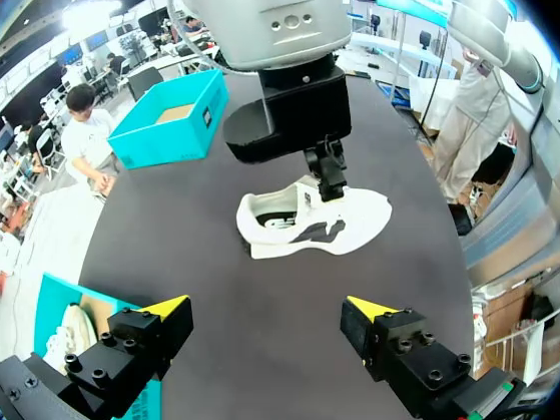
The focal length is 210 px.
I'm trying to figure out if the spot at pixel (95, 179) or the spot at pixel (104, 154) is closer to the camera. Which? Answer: the spot at pixel (95, 179)
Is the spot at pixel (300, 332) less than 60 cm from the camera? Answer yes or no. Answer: yes
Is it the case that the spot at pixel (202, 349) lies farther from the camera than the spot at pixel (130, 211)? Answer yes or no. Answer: no
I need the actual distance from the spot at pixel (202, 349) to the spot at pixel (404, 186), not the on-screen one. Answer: 55.9 cm
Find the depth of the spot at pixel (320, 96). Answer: 14.0 cm
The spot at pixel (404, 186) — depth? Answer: 46.1 cm
